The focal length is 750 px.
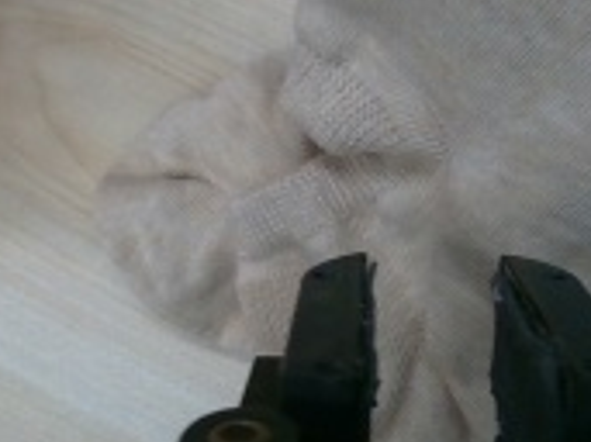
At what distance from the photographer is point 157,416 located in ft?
0.560

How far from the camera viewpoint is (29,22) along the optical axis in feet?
0.599

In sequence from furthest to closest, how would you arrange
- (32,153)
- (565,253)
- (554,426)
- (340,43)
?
1. (32,153)
2. (340,43)
3. (565,253)
4. (554,426)

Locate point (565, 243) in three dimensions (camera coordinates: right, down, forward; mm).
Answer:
(50, 4, 134)

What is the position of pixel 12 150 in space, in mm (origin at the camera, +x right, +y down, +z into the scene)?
(-65, -16, 181)

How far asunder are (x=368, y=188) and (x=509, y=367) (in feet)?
0.229

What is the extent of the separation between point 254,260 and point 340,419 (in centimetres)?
8.8

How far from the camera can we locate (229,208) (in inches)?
6.20

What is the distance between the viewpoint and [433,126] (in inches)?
5.94

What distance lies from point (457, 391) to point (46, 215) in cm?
10.1

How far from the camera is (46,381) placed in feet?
0.579

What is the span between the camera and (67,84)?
18.0 cm

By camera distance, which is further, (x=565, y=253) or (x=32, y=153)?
(x=32, y=153)

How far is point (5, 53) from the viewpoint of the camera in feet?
0.601

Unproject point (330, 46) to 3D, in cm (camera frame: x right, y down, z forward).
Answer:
(0.8, -3.5, 15.6)

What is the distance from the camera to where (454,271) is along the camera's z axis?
142 millimetres

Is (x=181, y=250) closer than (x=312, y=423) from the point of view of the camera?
No

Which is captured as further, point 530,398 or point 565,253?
point 565,253

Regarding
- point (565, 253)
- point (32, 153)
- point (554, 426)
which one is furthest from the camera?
point (32, 153)

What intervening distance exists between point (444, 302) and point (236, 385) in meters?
0.053

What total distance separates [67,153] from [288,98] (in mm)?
56

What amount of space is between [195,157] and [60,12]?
0.049m

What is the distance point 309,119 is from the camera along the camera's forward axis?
153 mm
